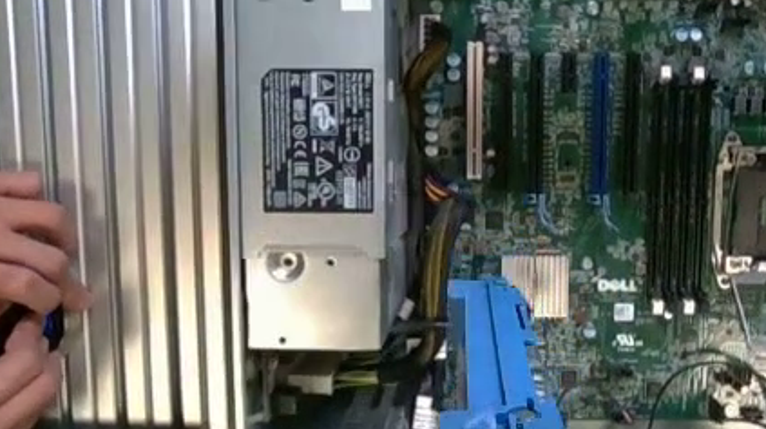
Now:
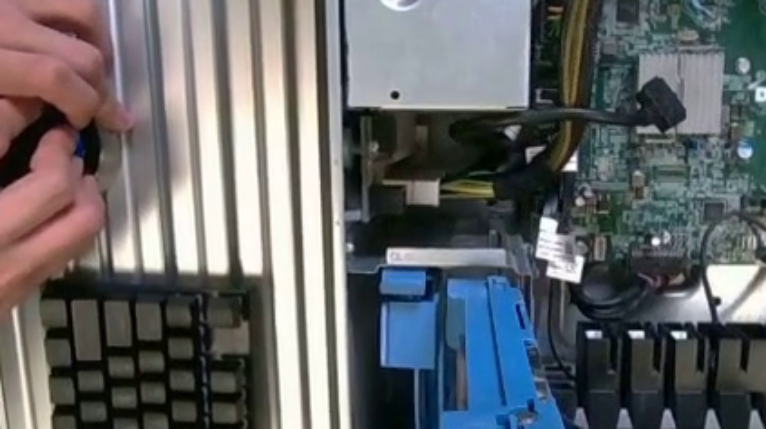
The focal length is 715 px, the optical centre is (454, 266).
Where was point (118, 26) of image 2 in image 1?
[83, 222]
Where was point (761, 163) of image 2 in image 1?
[605, 339]
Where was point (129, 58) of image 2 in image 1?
[92, 248]
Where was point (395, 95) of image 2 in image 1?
[282, 339]
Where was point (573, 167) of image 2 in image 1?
[442, 355]
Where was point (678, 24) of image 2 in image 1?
[534, 231]
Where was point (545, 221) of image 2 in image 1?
[421, 399]
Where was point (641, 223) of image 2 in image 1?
hidden
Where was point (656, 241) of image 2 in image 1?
hidden
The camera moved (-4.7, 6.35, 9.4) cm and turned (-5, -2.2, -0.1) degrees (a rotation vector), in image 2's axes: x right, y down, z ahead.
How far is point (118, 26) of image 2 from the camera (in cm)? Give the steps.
Match in image 1: (83, 222)
Lens distortion: small
Without the rotation = (83, 222) rotated by (5, 2.2, 0.1) degrees = (114, 160)
Shift in y = 160 - 26 = 134 px
Pixels from centre = 160 - 266 = -106 px
Depth = (focal length · move down - pixels from centre · move ahead) / shift = (715 · 6.35 - (-106) · 9.4) / 134 = (4540.25 - (-996.4)) / 134 = 5536.65 / 134 = 41.3 cm
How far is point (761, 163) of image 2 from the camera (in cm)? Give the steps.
Match in image 1: (605, 339)
Lens distortion: small
Without the rotation = (605, 339) rotated by (5, 2.2, 0.1) degrees = (633, 277)
Shift in x = 633 - 761 = -128 px
Pixels from centre = 633 - 454 = 179 px
Depth = (focal length · move right - pixels from centre · move ahead) / shift = (715 · (-4.7) - 179 · 9.4) / (-128) = (-3360.5 - 1682.6) / (-128) = -5043.1 / (-128) = 39.4 cm
